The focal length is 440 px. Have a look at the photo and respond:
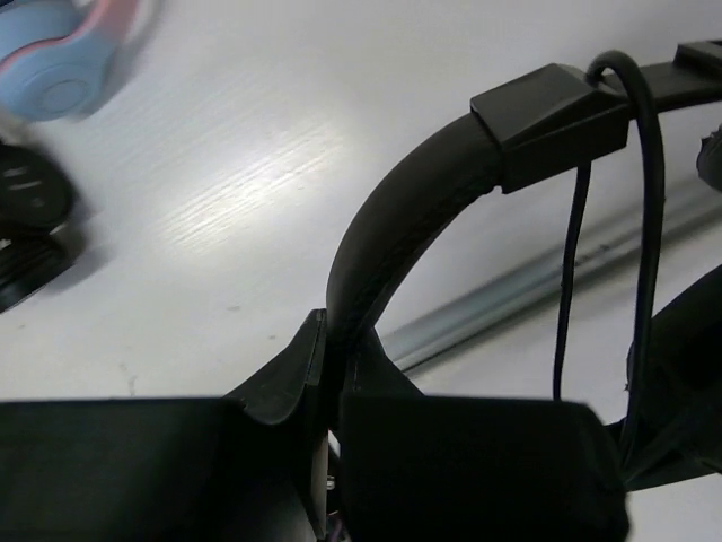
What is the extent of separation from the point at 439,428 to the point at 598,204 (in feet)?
1.18

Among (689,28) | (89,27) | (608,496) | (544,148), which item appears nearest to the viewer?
(608,496)

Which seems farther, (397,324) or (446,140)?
(397,324)

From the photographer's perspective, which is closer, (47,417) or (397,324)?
(47,417)

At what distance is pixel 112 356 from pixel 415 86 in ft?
1.10

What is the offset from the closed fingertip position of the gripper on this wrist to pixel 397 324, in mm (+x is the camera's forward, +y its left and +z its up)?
(221, -37, -25)

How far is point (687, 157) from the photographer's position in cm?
32.9

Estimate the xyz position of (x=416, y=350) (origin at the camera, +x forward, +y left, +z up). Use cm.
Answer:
(37.7, -4.7, -6.4)

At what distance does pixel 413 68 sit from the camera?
0.32 m

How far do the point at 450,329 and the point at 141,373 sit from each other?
0.27 m

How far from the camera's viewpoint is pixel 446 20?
308 millimetres

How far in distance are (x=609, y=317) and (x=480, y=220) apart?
0.14 m

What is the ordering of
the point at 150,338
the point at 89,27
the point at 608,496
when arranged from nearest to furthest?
the point at 608,496 → the point at 89,27 → the point at 150,338

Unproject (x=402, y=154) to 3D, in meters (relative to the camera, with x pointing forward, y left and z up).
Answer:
(0.333, -0.031, 0.091)

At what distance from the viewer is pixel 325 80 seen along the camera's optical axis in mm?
321

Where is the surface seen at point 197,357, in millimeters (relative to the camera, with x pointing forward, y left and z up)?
(383, 141, -71)

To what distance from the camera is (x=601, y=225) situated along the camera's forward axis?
344mm

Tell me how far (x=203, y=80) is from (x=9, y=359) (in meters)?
0.30

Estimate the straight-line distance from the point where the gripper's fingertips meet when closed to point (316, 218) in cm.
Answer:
21.0

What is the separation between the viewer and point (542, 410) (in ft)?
0.11

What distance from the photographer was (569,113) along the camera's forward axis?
87 millimetres

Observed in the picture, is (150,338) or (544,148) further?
(150,338)

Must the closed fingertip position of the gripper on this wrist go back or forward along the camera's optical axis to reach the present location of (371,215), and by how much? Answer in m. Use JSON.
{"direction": "back", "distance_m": 0.047}

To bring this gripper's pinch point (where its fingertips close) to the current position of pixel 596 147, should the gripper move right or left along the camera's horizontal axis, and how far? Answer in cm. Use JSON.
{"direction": "right", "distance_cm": 5.4}

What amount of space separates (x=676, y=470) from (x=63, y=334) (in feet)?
1.42

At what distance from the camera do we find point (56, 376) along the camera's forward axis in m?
0.39

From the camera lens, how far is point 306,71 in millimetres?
320
